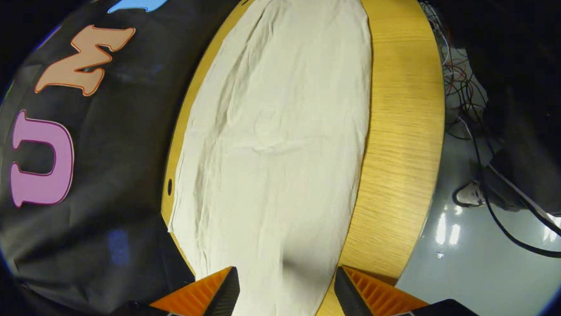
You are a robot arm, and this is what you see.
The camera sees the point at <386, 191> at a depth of 10 cm.
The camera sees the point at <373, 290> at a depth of 8 cm.
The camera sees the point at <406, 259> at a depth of 8 cm.
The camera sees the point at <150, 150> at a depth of 60 cm.
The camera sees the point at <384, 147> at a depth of 11 cm.
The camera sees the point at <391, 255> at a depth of 9 cm.
